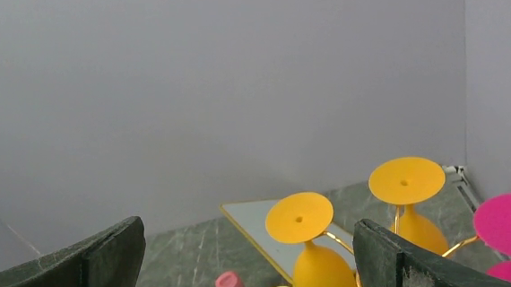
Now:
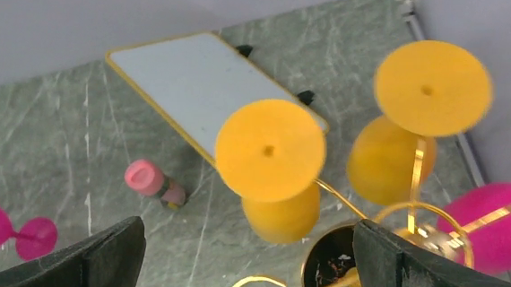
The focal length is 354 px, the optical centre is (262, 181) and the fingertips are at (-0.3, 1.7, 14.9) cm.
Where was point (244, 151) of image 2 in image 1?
[285, 219]
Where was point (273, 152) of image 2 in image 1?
[302, 220]
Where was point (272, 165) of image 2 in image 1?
[300, 226]
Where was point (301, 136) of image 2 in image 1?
[320, 210]
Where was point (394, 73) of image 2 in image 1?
[381, 176]
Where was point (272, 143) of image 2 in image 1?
[302, 215]
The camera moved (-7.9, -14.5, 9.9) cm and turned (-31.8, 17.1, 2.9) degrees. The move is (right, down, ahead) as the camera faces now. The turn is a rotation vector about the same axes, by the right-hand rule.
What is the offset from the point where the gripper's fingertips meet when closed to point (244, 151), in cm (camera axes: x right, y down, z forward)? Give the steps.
In image 1: (285, 219)
Lens distortion: small
With the camera's turn undone = (285, 219) rotated by (31.8, -17.1, -2.9) degrees = (168, 9)
Disparity in y = 9 - 151 = -142 px
Pixels from centre = 9 - 181 = -172 px
Depth = (focal length · move down - pixels from centre · move ahead) / disparity = (354 · (-14.5) - (-172) · 9.9) / (-142) = (-5133 - (-1702.8)) / (-142) = -3430.2 / (-142) = 24.2 cm
Right of the camera = (x - centre x) · depth / focal length = (244 - 262) · 24.2 / 354 = -1.2 cm
Down from the camera = (y - centre y) · depth / focal length = (151 - 181) · 24.2 / 354 = -2.1 cm
From the fingertips = (right, down, depth) - fingertips = (-1.2, -2.1, 24.2) - (-0.3, 1.7, 14.9) = (-0.9, -3.8, 9.3) cm
Between the fingers? no
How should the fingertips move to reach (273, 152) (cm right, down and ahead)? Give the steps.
In image 1: (302, 220)
Lens distortion: small
With the camera's turn undone = (302, 220) rotated by (31.8, -17.1, -2.9) degrees = (188, 10)
Disparity in y = 10 - 152 = -142 px
Pixels from centre = 10 - 181 = -171 px
Depth = (focal length · move down - pixels from centre · move ahead) / disparity = (354 · (-14.5) - (-171) · 9.9) / (-142) = (-5133 - (-1692.9)) / (-142) = -3440.1 / (-142) = 24.2 cm
Right of the camera = (x - centre x) · depth / focal length = (273 - 262) · 24.2 / 354 = 0.8 cm
Down from the camera = (y - centre y) · depth / focal length = (152 - 181) · 24.2 / 354 = -2.0 cm
From the fingertips = (right, down, depth) - fingertips = (0.8, -2.0, 24.2) - (-0.3, 1.7, 14.9) = (1.1, -3.7, 9.3) cm
Between the fingers? no
